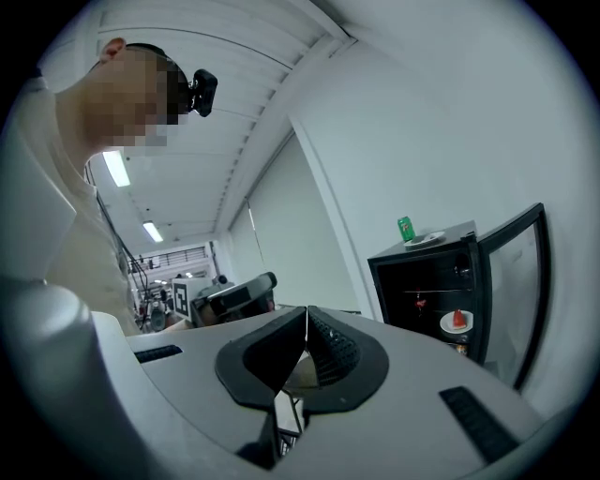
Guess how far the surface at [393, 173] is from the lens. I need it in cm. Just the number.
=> 68.5
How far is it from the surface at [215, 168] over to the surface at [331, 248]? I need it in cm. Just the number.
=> 225.6
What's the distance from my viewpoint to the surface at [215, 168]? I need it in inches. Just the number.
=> 77.0
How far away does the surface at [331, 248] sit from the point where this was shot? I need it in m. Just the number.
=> 1.300
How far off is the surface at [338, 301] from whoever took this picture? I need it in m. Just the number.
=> 1.321
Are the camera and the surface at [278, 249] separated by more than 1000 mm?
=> Yes.
